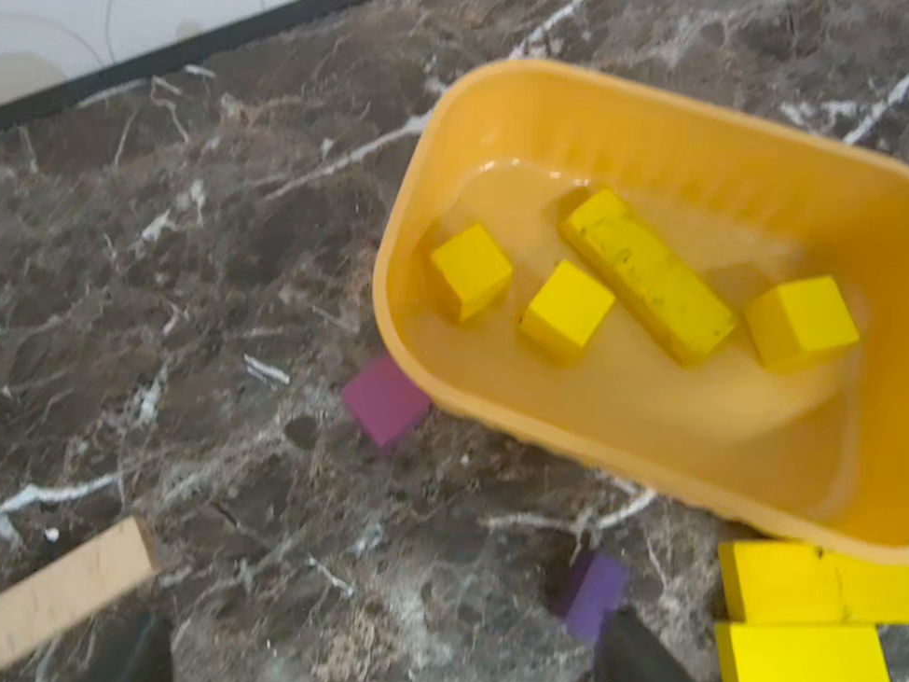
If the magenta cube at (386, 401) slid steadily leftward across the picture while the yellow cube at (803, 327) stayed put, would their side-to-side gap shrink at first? No.
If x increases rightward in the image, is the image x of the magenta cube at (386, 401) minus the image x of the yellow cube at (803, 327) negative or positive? Negative.
